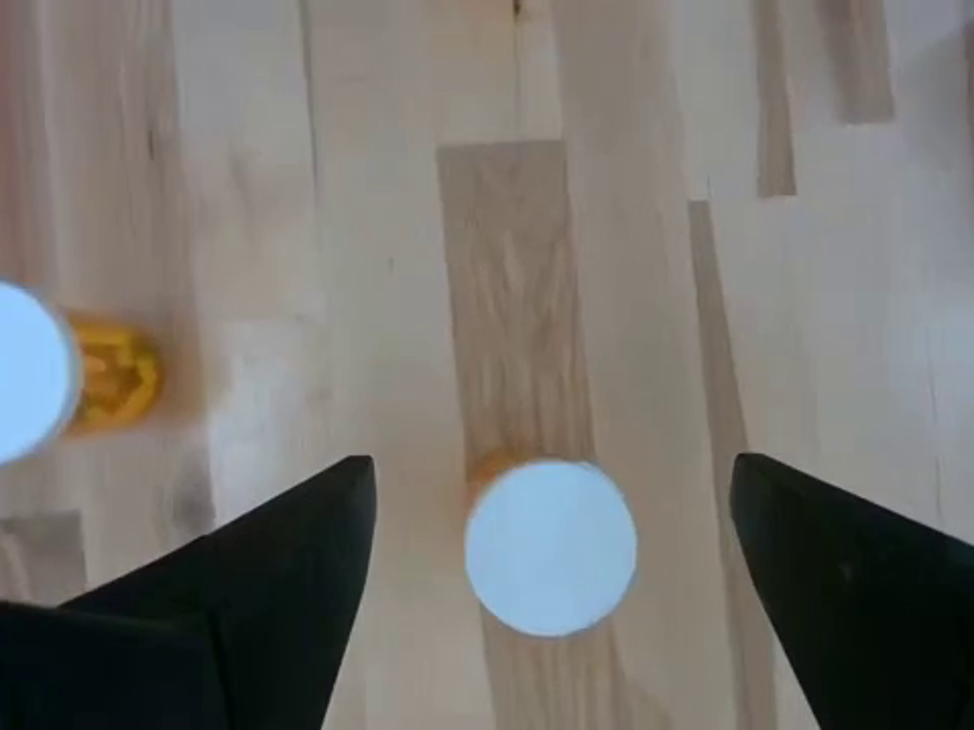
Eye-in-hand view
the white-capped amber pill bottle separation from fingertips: 6.5 cm
